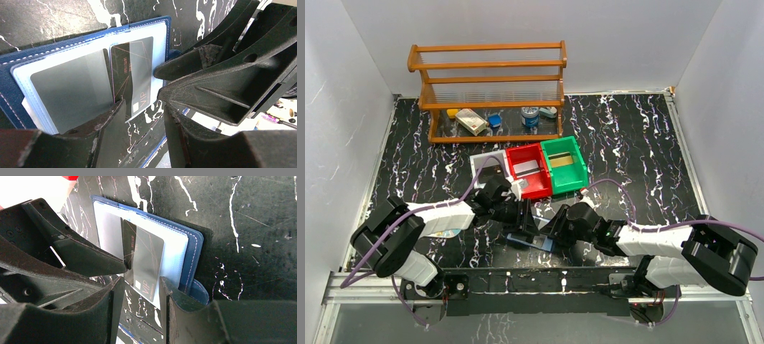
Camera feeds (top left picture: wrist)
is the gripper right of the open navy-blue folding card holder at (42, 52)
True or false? True.
